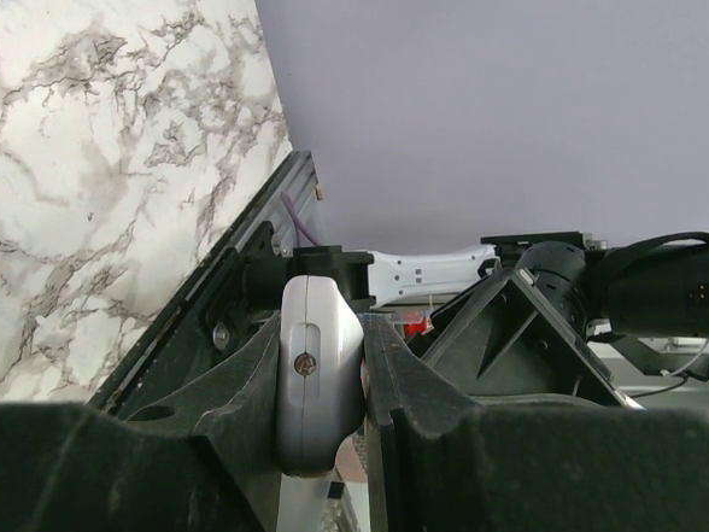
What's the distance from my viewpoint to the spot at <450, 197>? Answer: About 77.7 cm.
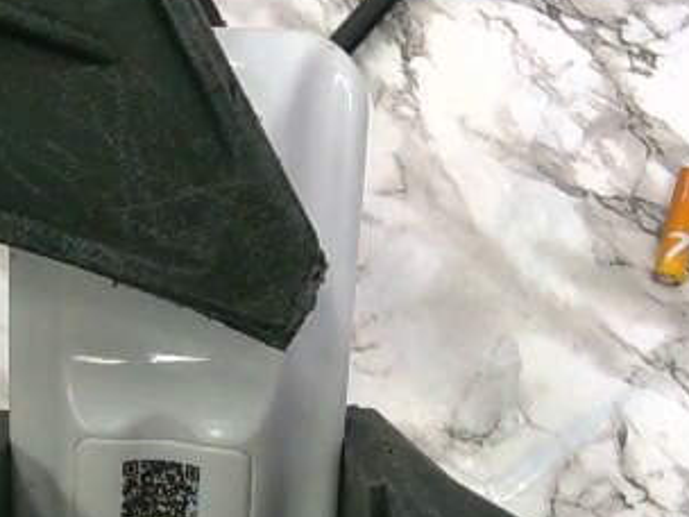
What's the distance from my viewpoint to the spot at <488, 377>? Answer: About 32.6 cm.
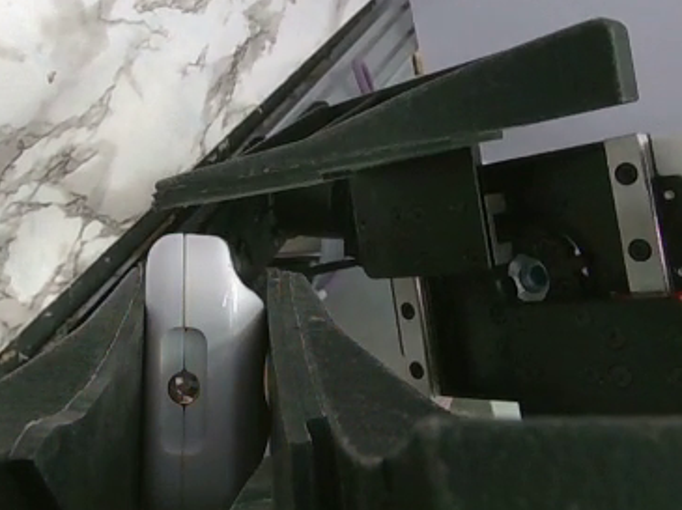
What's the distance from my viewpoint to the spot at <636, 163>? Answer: About 19.5 cm.
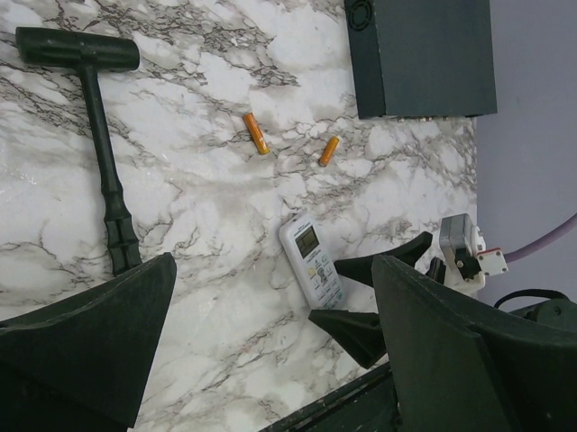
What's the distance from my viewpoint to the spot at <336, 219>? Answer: About 45.0 cm.
